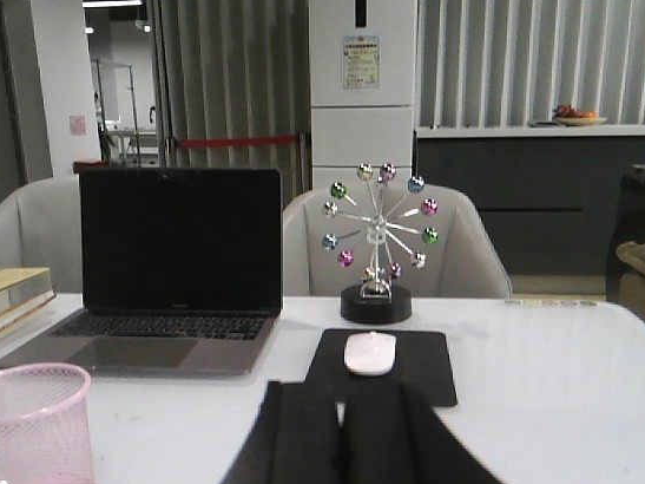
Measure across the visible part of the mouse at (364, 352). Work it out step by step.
Real size ≈ 5.6 cm
Opposite edges: (344, 351), (394, 355)
Apparent size = √((394 − 344)² + (355 − 351)²) = 50 px
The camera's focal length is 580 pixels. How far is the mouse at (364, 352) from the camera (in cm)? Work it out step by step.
Distance from the camera = focal length × real size / apparent size = 580 × 5.6 / 50 = 65.0 cm
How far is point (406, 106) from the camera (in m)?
3.191
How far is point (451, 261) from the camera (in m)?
1.016
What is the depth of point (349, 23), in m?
3.116
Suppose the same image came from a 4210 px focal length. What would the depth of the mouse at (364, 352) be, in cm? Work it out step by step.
Distance from the camera = focal length × real size / apparent size = 4210 × 5.6 / 50 = 471.5 cm
